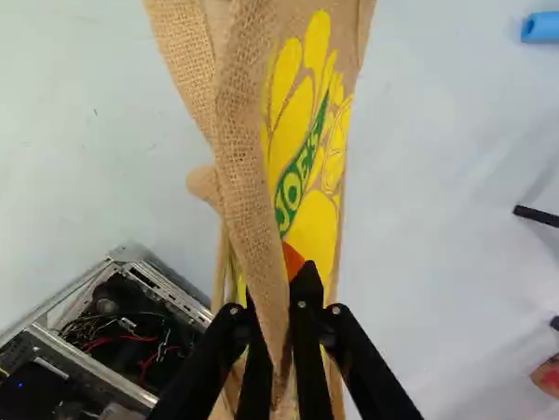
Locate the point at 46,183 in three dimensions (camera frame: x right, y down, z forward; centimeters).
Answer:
(-63.0, -7.1, 59.9)

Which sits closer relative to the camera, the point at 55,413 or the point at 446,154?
the point at 55,413

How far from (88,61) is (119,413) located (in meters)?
0.724

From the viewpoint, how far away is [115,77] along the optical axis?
535mm

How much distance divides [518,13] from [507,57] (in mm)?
95

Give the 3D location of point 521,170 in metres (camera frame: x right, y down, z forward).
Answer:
(0.658, -0.108, 0.581)

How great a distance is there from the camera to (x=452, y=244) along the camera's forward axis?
25.28 inches

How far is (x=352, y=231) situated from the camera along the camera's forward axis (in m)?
0.633

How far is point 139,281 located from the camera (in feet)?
1.830

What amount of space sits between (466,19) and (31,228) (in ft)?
4.069

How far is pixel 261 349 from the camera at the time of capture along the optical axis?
0.102 m

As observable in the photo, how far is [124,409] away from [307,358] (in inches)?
18.06

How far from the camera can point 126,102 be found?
0.550 metres

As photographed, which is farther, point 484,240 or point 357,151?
point 484,240

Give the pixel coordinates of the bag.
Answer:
(317,162)

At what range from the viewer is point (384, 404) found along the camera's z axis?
0.079 m

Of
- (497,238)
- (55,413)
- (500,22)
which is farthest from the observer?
(497,238)

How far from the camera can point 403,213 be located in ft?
2.019
